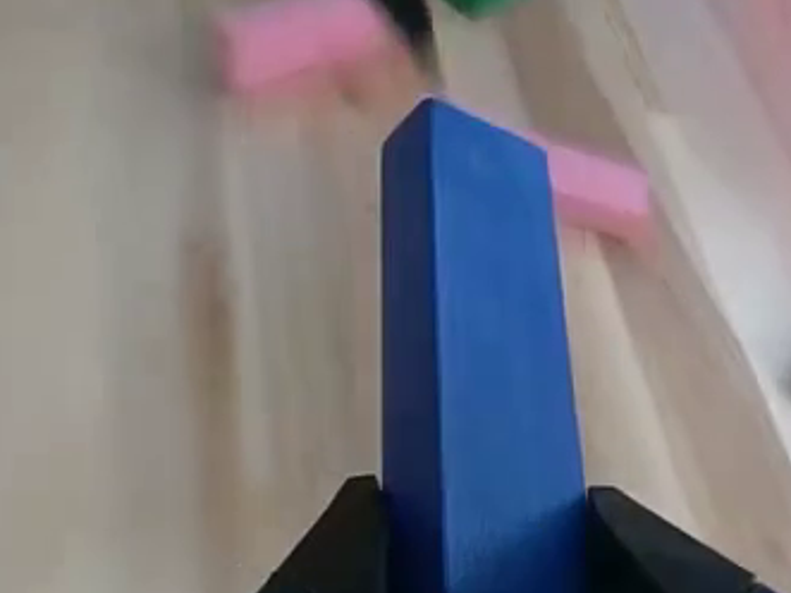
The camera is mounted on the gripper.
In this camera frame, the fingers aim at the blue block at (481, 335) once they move up.
